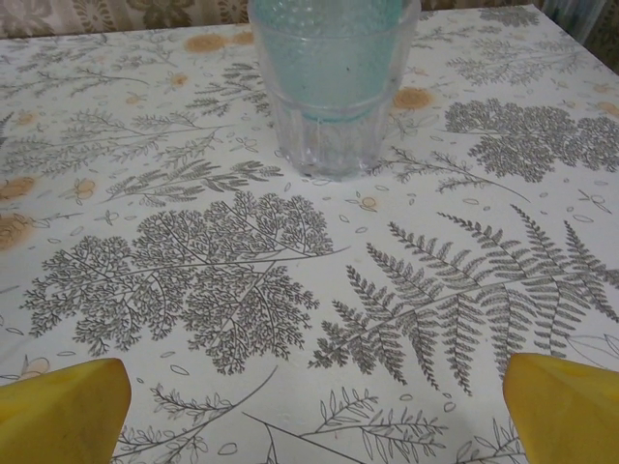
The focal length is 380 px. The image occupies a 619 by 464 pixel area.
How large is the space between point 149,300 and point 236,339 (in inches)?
1.93

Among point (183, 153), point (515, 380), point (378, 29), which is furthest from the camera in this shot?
point (183, 153)

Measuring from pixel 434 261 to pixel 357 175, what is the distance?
0.073 m

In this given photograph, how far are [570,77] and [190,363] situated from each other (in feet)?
1.135

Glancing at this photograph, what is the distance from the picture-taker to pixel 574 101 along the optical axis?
28.0 cm

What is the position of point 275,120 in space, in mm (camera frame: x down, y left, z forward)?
(-65, 22, 221)

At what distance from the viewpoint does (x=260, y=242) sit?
0.660 ft

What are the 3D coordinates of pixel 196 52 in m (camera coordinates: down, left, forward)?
(-0.163, 0.105, 0.342)

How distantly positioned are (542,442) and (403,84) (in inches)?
10.82

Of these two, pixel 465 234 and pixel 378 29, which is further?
pixel 465 234

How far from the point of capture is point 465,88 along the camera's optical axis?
0.963ft

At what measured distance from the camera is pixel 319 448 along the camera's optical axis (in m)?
0.139

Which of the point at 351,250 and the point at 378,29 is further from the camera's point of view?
the point at 351,250

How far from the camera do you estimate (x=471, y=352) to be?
0.161 m

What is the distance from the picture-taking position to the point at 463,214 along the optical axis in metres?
0.211

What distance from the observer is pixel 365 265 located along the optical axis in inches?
7.50

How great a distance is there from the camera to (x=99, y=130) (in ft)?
0.886

